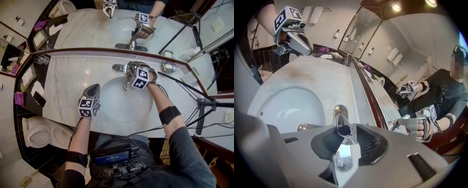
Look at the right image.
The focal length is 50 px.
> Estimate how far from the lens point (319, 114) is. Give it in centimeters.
20.5 centimeters
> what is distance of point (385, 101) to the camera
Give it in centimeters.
51.7 centimeters
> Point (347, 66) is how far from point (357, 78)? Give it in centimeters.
47.0 centimeters
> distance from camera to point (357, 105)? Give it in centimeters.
30.2 centimeters
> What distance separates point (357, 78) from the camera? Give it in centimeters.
38.0 centimeters
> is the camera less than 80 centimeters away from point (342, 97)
Yes
